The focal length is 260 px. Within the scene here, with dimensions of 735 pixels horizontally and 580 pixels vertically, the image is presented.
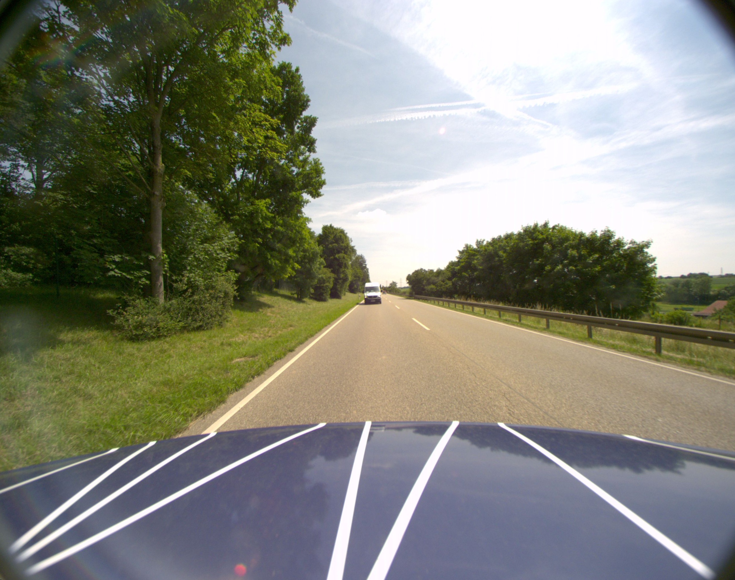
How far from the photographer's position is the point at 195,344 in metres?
8.63

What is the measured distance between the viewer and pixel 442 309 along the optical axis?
866 inches

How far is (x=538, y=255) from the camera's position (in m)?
24.6

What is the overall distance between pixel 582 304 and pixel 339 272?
36136mm

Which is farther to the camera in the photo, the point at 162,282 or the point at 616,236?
the point at 616,236

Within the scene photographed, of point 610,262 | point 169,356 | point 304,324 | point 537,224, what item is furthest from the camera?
point 537,224

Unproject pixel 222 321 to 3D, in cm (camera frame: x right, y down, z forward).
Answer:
(-649, 125, 1146)

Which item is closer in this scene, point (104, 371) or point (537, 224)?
point (104, 371)

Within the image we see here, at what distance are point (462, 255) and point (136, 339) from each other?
1824 inches

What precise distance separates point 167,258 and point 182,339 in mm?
3250

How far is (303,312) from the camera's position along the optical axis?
20671mm

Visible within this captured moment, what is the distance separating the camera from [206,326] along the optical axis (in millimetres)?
10422

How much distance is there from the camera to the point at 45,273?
14.4 m

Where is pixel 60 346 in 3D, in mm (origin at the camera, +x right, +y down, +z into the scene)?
(-8089, 1401, 6772)

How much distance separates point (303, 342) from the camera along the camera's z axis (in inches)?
330

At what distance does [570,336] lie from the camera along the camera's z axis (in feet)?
32.9

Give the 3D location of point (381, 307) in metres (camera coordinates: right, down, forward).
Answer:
(1.24, 1.38, 25.11)

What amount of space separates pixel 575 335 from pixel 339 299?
1574 inches

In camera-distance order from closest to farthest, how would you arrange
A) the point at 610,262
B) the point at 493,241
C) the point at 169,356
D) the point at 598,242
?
the point at 169,356 → the point at 610,262 → the point at 598,242 → the point at 493,241

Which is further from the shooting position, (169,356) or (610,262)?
(610,262)

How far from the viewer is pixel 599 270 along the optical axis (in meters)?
19.1

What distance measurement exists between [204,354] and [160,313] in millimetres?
2492

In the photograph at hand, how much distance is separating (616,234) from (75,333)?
102ft
